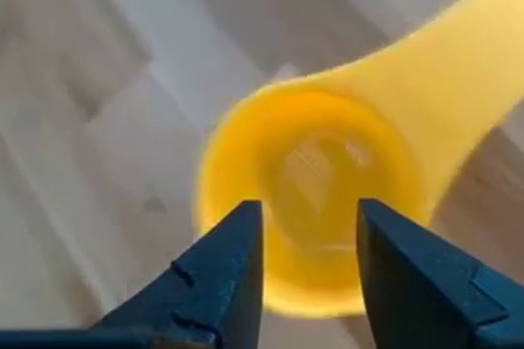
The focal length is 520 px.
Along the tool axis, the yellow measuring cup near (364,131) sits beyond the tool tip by 0.062 m.
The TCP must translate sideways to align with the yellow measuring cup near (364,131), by 0.021 m to the right.
